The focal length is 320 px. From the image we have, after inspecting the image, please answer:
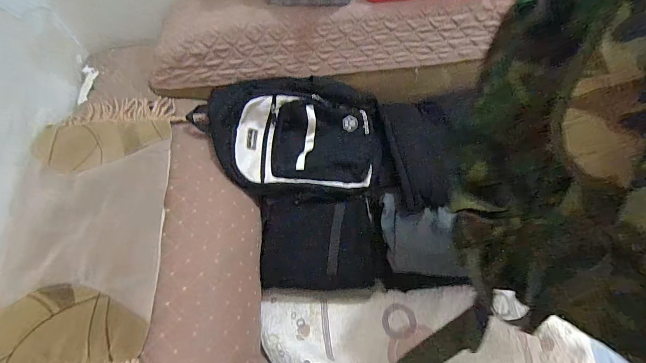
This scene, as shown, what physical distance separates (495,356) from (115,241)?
35.96 inches

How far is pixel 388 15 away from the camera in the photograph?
81.8 cm

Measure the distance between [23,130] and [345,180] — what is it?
0.830 meters

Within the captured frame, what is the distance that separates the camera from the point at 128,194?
72.6 cm

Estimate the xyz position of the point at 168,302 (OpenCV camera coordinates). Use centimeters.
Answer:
(-31.1, 24.4, 65.4)

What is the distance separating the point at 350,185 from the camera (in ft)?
2.832

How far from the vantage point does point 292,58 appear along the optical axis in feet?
2.805

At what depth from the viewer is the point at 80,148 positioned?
2.519ft

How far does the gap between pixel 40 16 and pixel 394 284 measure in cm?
122.1

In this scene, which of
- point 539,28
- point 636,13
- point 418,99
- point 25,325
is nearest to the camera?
point 636,13

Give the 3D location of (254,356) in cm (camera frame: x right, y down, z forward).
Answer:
(-15.2, 38.8, 71.5)

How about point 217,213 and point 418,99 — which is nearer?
point 217,213

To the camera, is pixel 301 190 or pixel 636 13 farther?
pixel 301 190

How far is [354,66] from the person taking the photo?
880 millimetres

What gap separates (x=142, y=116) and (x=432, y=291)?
877mm

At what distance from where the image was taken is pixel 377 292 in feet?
2.743

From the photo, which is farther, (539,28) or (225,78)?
(225,78)

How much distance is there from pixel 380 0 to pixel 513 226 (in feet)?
1.992

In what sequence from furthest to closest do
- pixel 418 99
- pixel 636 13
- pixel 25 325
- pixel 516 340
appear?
1. pixel 418 99
2. pixel 516 340
3. pixel 25 325
4. pixel 636 13

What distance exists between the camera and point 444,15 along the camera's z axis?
82.8 centimetres

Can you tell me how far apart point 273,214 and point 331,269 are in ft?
0.692

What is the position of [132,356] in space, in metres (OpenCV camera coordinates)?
(-0.349, 0.322, 0.592)

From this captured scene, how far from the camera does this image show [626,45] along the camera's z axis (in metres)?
0.287
